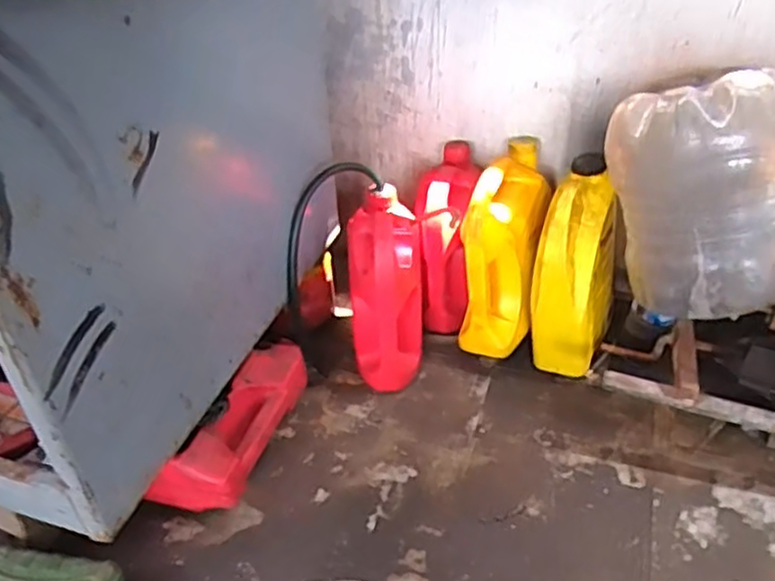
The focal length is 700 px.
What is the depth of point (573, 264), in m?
1.085
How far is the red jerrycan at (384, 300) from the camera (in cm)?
113.3
